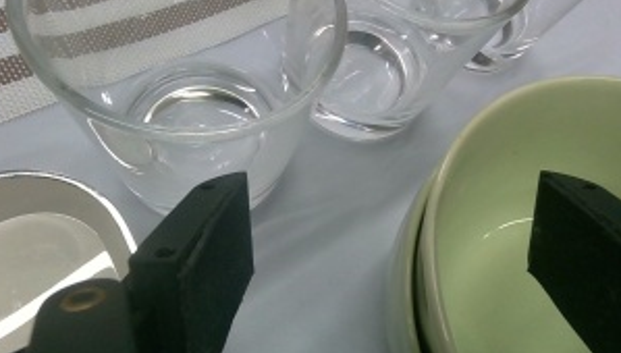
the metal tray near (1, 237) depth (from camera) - 15.3cm.
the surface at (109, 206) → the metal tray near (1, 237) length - 3.9cm.
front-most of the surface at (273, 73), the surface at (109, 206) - The surface at (109, 206).
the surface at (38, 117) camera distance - 17.6cm.
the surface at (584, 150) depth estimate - 14.4cm.
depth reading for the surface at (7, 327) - 14.6cm.
